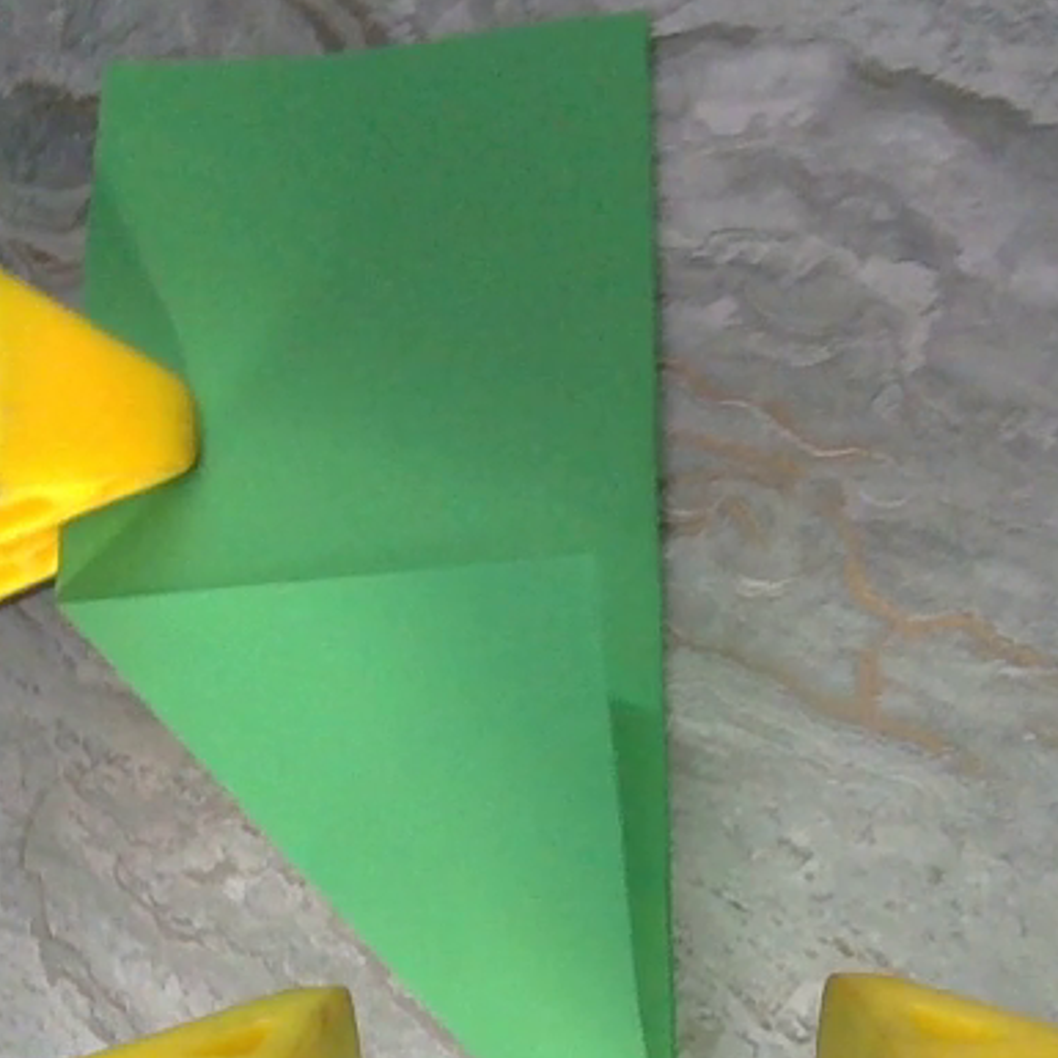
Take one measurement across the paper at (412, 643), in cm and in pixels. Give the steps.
Physical span ≈ 9.1 cm
Opposite edges: (101, 651), (664, 638)
Apparent span = sqrt((664 - 101)^2 + (651 - 638)^2) = 563 px
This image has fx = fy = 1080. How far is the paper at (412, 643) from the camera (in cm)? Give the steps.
Distance = focal length * physical span / apparent span = 1080 * 9.1 / 563 = 17.5 cm
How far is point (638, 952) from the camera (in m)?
0.158
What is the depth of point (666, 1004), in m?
0.155
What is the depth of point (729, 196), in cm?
17.2
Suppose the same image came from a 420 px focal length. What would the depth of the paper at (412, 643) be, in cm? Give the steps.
Distance = focal length * physical span / apparent span = 420 * 9.1 / 563 = 6.8 cm
